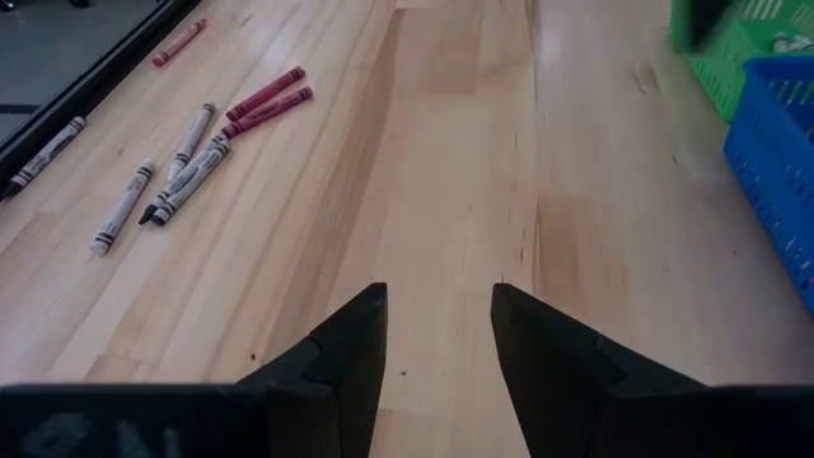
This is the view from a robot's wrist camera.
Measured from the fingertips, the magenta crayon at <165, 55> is 43.3 cm away.
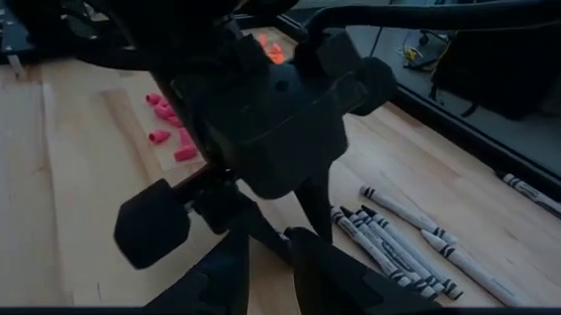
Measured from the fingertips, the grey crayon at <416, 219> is 19.6 cm away.
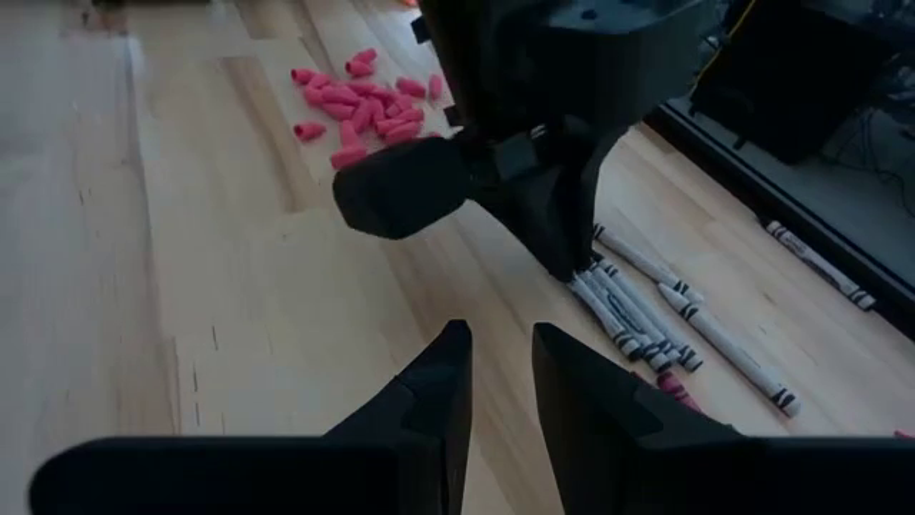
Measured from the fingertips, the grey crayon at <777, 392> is 19.6 cm away.
